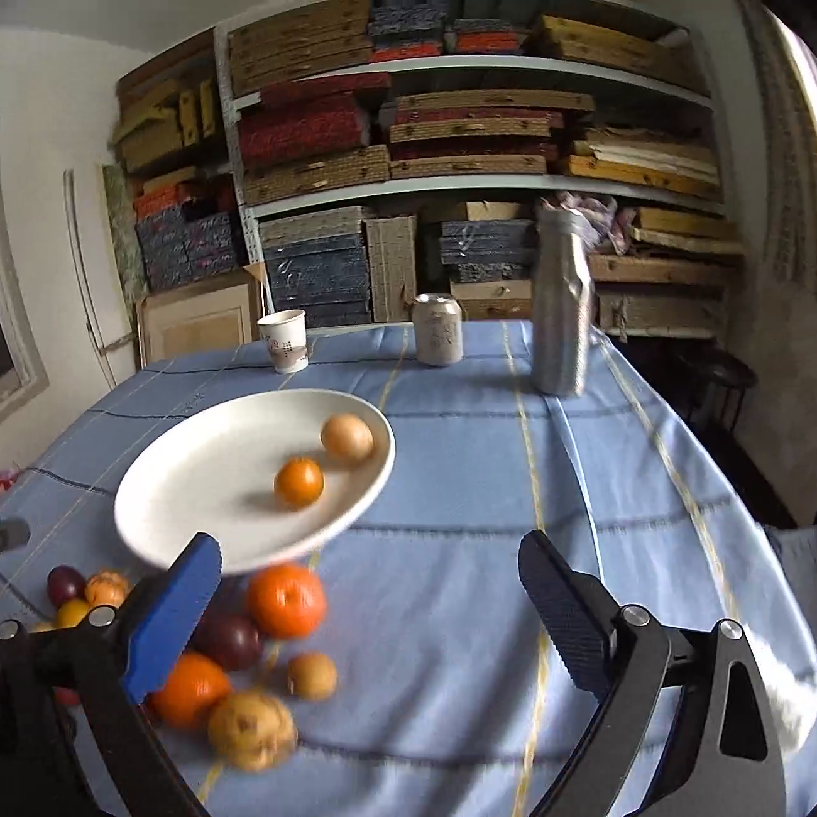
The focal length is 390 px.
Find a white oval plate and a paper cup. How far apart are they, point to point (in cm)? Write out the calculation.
White oval plate: at (206, 477), depth ≈ 35.2 cm
Paper cup: at (283, 330), depth ≈ 53.9 cm
Gap across the image ≈ 19.3 cm
Depth gap = 53.9 - 35.2 = 18.7 cm
Straight-line distance = √(gap across the image² + depth gap²) = √(19.3² + 18.7²) = 26.9 cm
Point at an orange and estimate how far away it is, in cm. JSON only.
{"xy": [286, 603], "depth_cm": 19.5}
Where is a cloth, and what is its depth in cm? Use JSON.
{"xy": [437, 730], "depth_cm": 14.8}
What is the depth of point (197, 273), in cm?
145.9
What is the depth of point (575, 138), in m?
0.973
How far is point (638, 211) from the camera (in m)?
0.927
